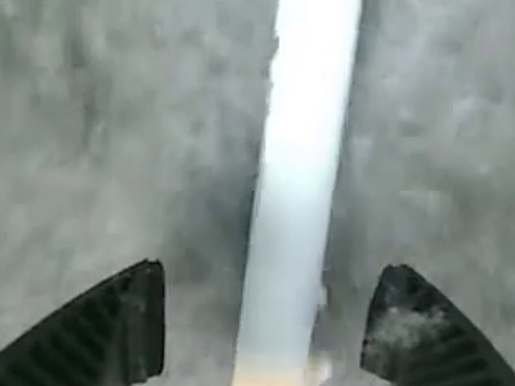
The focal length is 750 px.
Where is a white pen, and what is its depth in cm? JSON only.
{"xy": [311, 97], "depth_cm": 11.7}
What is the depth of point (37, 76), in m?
0.123
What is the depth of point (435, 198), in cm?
12.9
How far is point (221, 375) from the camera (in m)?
0.138
